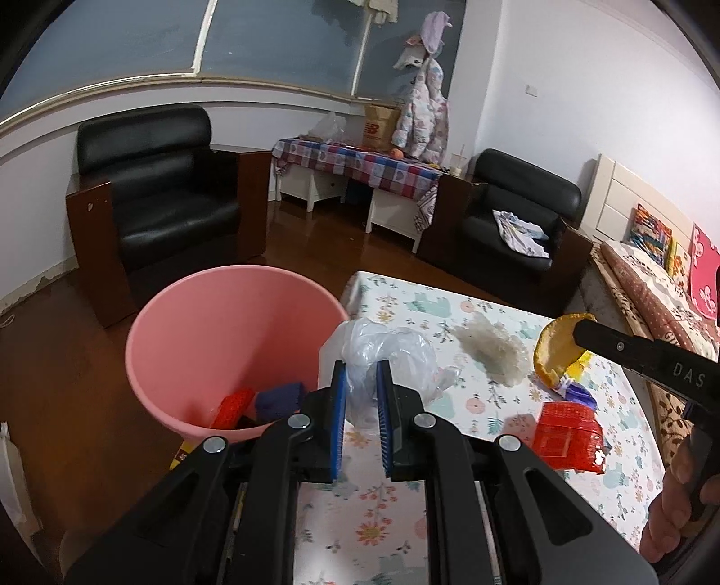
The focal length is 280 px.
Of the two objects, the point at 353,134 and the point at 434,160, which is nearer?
the point at 434,160

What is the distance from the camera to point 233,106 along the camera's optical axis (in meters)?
1.37

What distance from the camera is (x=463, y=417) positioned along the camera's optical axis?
244 millimetres

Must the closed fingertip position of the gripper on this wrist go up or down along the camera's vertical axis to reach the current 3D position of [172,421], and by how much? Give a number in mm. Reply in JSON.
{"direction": "down", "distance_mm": 53}

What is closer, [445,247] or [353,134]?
[445,247]

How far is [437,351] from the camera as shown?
31.7 centimetres

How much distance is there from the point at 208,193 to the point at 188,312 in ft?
3.40

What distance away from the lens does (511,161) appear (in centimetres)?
156.4

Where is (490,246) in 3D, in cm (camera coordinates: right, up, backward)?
(66.7, 25.5, -131.4)

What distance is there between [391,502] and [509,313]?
1.114 feet

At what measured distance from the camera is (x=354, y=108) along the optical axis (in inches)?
87.92

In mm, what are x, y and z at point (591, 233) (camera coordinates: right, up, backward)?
(1591, 434, -1393)

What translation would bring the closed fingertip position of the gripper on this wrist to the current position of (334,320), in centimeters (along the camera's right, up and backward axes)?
(-2.7, 1.0, -15.2)

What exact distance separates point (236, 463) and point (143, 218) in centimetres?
113.1

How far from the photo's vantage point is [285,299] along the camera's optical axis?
333 mm

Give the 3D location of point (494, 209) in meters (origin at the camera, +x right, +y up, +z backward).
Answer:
(0.858, 0.556, -1.587)

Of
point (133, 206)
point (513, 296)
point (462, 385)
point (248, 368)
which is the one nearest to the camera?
point (462, 385)

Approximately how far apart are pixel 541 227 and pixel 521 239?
401 millimetres

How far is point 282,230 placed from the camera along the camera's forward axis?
168.0cm

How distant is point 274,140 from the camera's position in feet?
6.00

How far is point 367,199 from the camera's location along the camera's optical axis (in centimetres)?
224.1

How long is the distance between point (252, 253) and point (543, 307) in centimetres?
155.0

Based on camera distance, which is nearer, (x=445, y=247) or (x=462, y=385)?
(x=462, y=385)

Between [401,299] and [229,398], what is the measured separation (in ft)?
1.00

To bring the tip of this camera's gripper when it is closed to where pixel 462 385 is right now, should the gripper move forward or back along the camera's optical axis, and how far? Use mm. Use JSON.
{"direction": "forward", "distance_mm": 147}

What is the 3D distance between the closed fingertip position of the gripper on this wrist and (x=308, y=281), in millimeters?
199

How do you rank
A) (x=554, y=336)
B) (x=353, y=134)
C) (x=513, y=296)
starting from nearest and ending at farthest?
(x=554, y=336) < (x=513, y=296) < (x=353, y=134)
